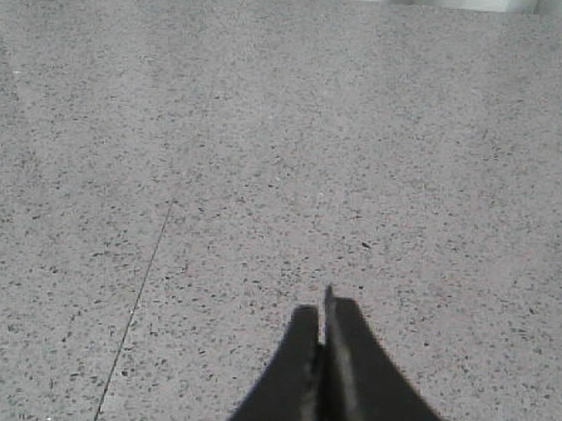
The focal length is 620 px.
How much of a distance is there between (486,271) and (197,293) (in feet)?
0.550

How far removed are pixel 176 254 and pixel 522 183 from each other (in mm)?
240

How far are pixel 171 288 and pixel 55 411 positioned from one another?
0.082m

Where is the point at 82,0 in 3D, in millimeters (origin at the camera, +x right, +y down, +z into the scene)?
(-192, -203, 603)

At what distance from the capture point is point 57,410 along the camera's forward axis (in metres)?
0.292

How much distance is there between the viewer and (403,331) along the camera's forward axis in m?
0.328

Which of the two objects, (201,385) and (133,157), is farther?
(133,157)

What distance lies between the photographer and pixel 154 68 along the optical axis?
0.515m

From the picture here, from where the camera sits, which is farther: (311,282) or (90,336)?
(311,282)

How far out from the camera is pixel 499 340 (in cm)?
32.6

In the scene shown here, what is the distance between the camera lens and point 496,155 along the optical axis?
44.5cm

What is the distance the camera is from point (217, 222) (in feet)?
1.259

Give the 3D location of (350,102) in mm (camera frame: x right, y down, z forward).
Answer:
(56, -87, 491)

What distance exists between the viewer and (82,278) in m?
0.348

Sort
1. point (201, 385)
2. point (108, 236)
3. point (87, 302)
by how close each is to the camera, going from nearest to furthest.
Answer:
1. point (201, 385)
2. point (87, 302)
3. point (108, 236)

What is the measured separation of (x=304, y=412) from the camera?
0.079 meters

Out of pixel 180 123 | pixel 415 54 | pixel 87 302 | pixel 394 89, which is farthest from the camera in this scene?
pixel 415 54

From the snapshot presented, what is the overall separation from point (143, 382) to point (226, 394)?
40mm

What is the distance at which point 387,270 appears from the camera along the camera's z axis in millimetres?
359

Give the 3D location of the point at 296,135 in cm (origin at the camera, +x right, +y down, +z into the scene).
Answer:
(1.2, -5.5, 45.3)

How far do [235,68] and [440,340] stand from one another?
29.9cm

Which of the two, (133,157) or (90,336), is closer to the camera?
(90,336)

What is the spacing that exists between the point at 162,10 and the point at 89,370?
0.395m
